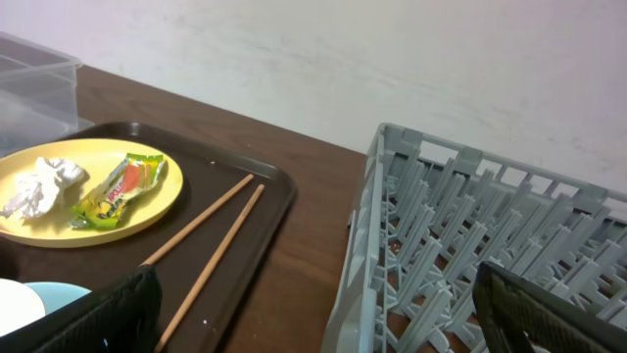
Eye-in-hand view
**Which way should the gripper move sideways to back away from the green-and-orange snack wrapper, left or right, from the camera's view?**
Right

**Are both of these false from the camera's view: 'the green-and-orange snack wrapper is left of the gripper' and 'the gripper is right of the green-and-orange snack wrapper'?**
No

